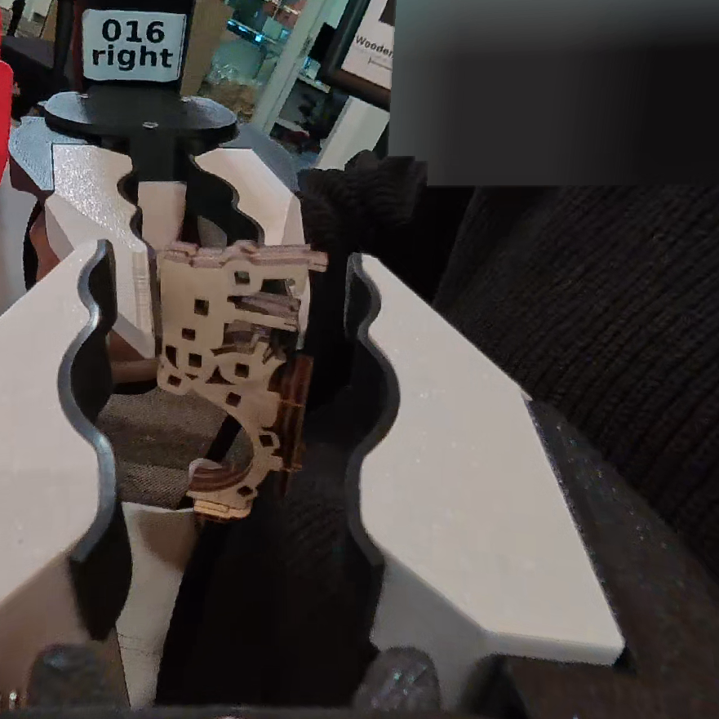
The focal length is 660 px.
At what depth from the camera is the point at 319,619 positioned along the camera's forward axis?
0.228 meters

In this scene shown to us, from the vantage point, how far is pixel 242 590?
251mm

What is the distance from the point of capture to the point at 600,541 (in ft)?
0.260

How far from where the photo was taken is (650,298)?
0.227m

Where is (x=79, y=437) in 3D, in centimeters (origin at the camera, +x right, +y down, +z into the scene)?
(-3.7, 1.0, 8.0)

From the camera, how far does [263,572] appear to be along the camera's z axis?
0.820ft

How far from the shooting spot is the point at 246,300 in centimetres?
14.9

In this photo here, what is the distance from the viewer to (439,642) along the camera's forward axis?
0.072 meters

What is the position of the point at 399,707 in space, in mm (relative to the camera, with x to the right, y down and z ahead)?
(2, 30, 61)

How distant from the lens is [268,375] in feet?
0.515

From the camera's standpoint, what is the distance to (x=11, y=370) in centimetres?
8.8
